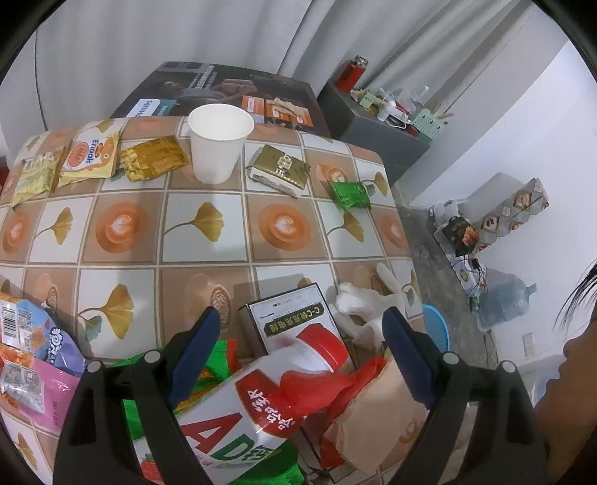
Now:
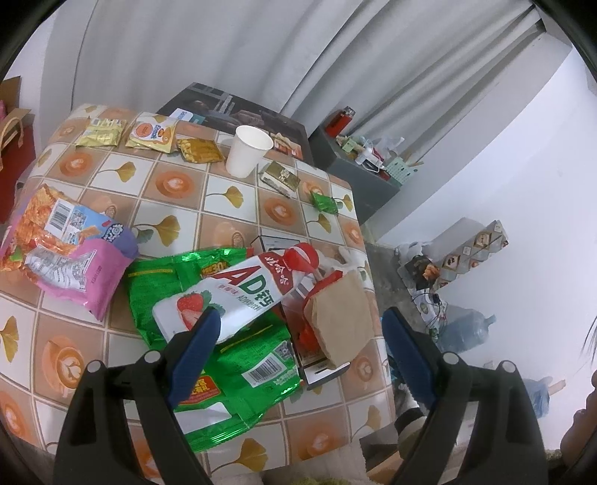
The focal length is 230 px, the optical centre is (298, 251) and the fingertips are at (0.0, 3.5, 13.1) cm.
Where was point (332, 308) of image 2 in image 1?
[368, 420]
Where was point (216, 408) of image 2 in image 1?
out of view
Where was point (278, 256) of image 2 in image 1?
[271, 385]
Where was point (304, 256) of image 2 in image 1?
[316, 367]
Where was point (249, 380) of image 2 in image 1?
out of view
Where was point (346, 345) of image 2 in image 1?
[386, 447]
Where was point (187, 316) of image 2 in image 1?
out of view
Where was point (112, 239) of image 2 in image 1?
[53, 359]
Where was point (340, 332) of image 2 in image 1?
[378, 443]
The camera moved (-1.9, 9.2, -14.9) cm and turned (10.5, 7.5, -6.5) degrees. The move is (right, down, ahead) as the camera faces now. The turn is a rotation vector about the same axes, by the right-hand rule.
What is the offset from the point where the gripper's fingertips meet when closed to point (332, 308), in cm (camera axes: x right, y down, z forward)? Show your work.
Same point in image 1: (368, 420)
Lens distortion: too large to triangulate
Depth by eye ≈ 26.1 cm
Right of the camera = (x - centre x) · depth / focal length = (332 - 298) · 26.1 / 230 = 3.9 cm
Down from the camera = (y - centre y) · depth / focal length = (308 - 251) · 26.1 / 230 = 6.5 cm
Offset = (right, down, depth) - fingertips = (3.9, 6.5, 26.1) - (0.0, 3.5, 13.1) = (3.9, 3.0, 13.0) cm
Is that point where the fingertips would close? no
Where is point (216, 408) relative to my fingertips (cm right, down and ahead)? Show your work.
Same point in image 1: out of view, so can't triangulate
Depth by eye ≈ 15.5 cm
Right of the camera ≈ -7.0 cm
Down from the camera ≈ 13.5 cm
Offset = (right, down, depth) - fingertips = (-7.0, 13.5, 15.5) - (0.0, 3.5, 13.1) = (-7.0, 10.0, 2.4) cm
Is that point where the fingertips would close? no
